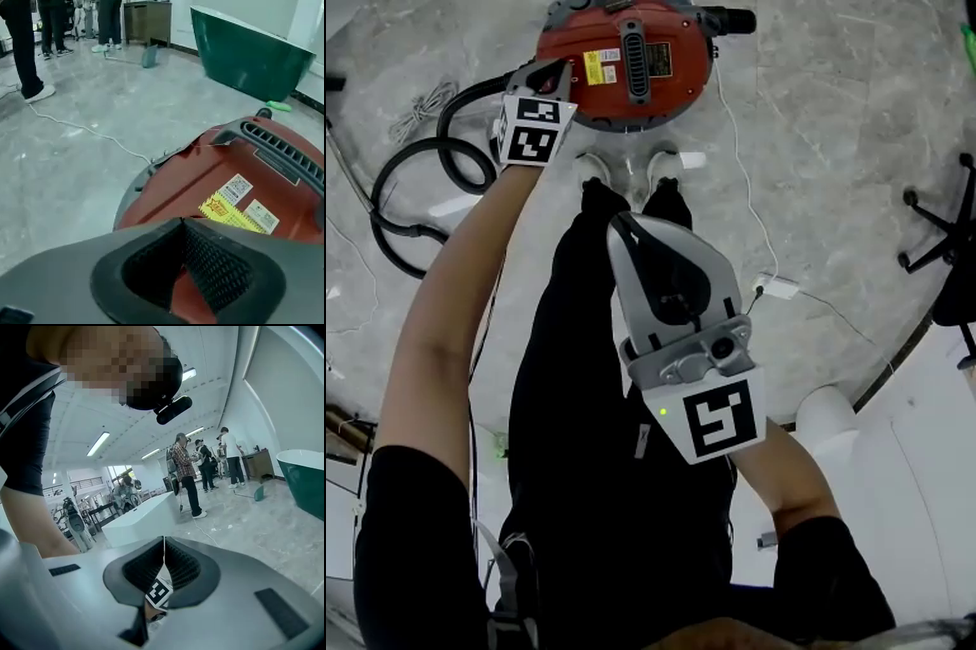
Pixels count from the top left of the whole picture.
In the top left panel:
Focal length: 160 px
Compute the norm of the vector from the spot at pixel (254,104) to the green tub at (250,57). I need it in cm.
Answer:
39.5 cm.
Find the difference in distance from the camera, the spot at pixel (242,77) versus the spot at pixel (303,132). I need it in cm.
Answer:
26.4 cm.
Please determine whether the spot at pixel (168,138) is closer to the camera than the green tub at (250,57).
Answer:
Yes.
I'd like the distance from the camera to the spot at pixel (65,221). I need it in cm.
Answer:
54.3 cm.
